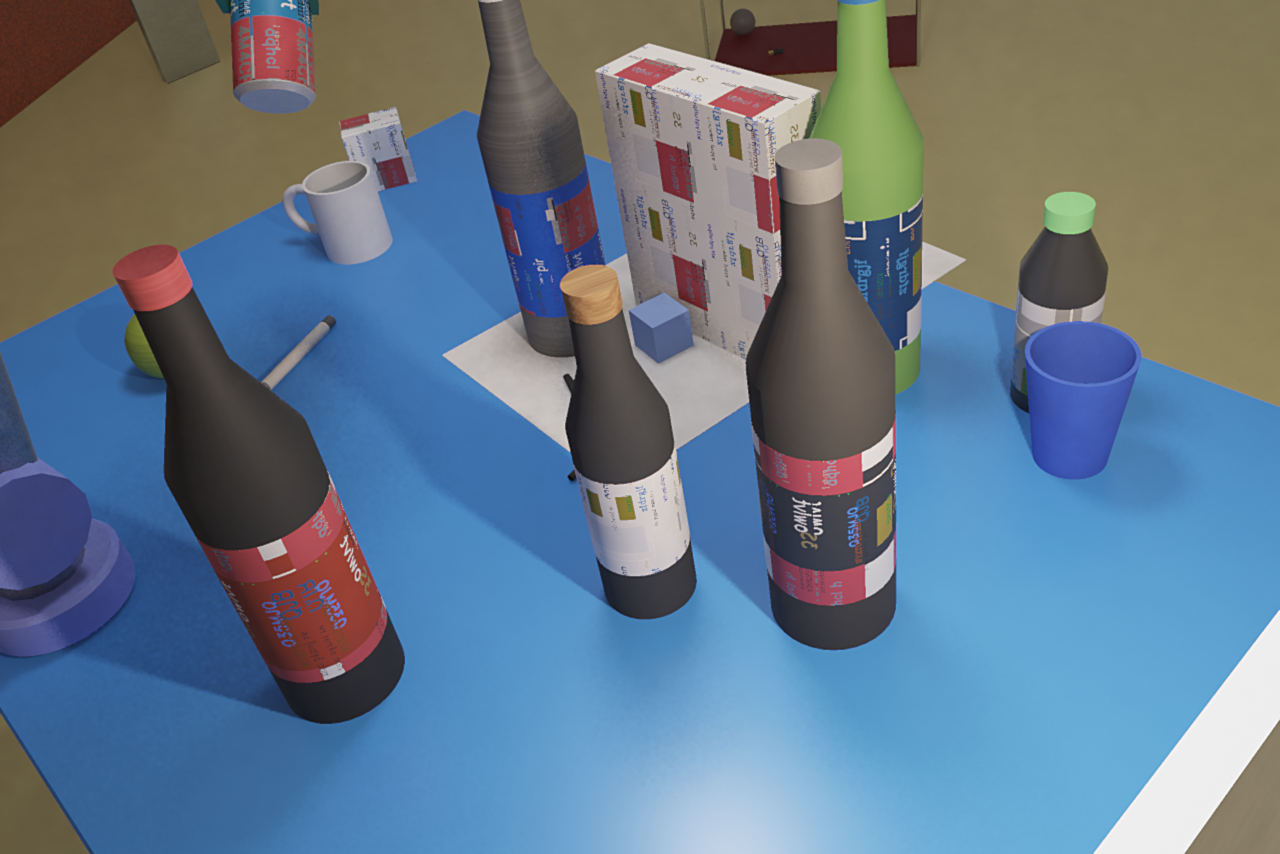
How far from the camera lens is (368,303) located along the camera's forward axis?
105.4cm

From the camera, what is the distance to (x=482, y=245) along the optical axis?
1.11m

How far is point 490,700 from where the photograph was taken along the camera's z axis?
687 millimetres

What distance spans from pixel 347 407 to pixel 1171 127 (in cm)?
204.5

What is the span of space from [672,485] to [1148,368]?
392 millimetres

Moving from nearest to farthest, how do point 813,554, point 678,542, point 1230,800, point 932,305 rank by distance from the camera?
point 1230,800, point 813,554, point 678,542, point 932,305

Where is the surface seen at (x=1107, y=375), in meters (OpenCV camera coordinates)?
(0.304, -0.033, 0.749)

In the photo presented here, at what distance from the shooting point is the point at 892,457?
60.9 cm

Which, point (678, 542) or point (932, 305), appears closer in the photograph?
point (678, 542)

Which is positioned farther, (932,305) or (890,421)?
(932,305)

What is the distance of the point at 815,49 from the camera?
290.2cm

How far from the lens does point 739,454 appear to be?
823mm

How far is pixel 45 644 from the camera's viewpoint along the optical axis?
29.91 inches

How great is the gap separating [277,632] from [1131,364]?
0.54 m

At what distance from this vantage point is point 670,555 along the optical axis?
2.263 feet

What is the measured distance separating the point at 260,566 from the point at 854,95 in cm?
45.0

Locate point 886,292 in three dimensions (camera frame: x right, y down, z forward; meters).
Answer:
(0.169, -0.092, 0.789)

